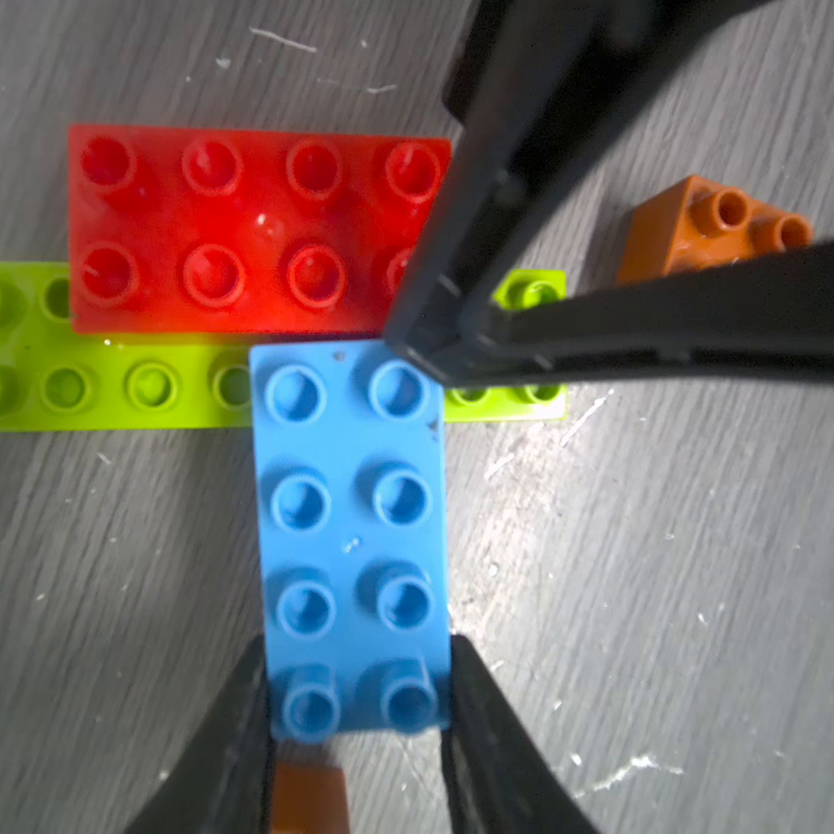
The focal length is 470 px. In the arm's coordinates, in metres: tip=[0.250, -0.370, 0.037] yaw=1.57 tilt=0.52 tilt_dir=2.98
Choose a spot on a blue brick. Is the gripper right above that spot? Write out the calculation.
Blue brick: at (347, 409)
Spot straight below the gripper: (352, 664)
Error right in the image ≈ -0.003 m
Error up in the image ≈ 0.048 m
Image right, in the arm's axes = (cos(yaw), sin(yaw)) = (cos(1.57), sin(1.57)) = (0.001, 1.000)
Image up, in the arm's axes = (-sin(yaw), cos(yaw)) = (-1.000, 0.001)
Move = error right × image right + error up × image up = -0.003 × (0.001, 1.000) + 0.048 × (-1.000, 0.001) = (-0.048, -0.003) m
Goal = tip + move = (0.250, -0.370) + (-0.048, -0.003) = (0.202, -0.373) m
Distance to move = √((-0.048)² + (-0.003)²) = 0.048 m
Lined up (within 0.02 m)? 0.048 ≥ 0.02, so no
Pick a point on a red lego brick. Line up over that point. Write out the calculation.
Red lego brick: at (235, 230)
Spot straight below the gripper: (352, 664)
Error right in the image ≈ -0.021 m
Error up in the image ≈ 0.077 m
Image right, in the arm's axes = (cos(yaw), sin(yaw)) = (cos(1.57), sin(1.57)) = (0.001, 1.000)
Image up, in the arm's axes = (-sin(yaw), cos(yaw)) = (-1.000, 0.001)
Move = error right × image right + error up × image up = -0.021 × (0.001, 1.000) + 0.077 × (-1.000, 0.001) = (-0.077, -0.021) m
Goal = tip + move = (0.250, -0.370) + (-0.077, -0.021) = (0.173, -0.391) m
Distance to move = √((-0.077)² + (-0.021)²) = 0.080 m
Already lined up (within 0.02 m)? 0.080 ≥ 0.02, so no
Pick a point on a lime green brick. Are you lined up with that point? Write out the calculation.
Lime green brick: at (36, 377)
Spot straight below the gripper: (352, 664)
Error right in the image ≈ -0.062 m
Error up in the image ≈ 0.055 m
Image right, in the arm's axes = (cos(yaw), sin(yaw)) = (cos(1.57), sin(1.57)) = (0.001, 1.000)
Image up, in the arm's axes = (-sin(yaw), cos(yaw)) = (-1.000, 0.001)
Move = error right × image right + error up × image up = -0.062 × (0.001, 1.000) + 0.055 × (-1.000, 0.001) = (-0.055, -0.062) m
Goal = tip + move = (0.250, -0.370) + (-0.055, -0.062) = (0.195, -0.432) m
Distance to move = √((-0.055)² + (-0.062)²) = 0.083 m
Lined up (within 0.02 m)? 0.083 ≥ 0.02, so no
